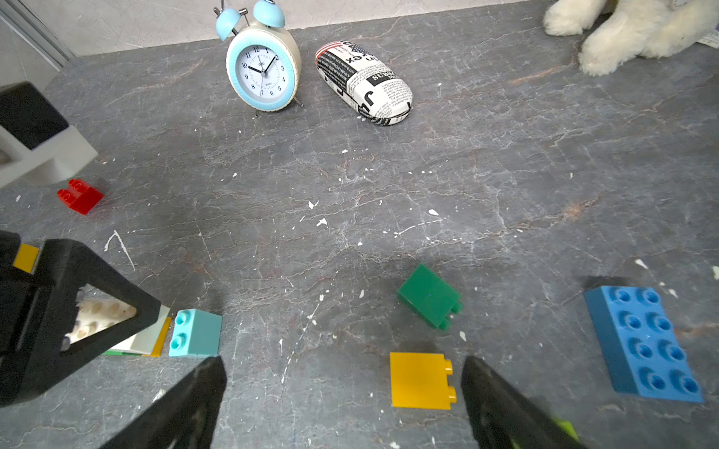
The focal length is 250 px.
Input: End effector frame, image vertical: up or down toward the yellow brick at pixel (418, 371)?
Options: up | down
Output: down
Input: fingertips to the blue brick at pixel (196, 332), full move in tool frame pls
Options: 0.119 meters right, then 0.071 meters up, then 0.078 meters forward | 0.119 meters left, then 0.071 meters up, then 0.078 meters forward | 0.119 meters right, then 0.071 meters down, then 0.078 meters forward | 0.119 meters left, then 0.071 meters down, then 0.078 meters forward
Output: 0.119 meters left, then 0.071 meters down, then 0.078 meters forward
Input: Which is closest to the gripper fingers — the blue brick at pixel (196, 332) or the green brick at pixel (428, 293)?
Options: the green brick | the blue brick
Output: the green brick
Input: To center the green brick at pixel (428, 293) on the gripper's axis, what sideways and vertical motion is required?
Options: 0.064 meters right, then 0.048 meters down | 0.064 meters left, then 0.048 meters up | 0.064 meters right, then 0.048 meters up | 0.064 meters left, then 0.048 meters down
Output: 0.064 meters right, then 0.048 meters down
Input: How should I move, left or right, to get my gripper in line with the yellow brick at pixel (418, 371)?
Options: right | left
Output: right
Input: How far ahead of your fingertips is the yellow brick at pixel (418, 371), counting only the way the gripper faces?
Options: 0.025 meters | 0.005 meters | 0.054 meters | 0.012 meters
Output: 0.054 meters
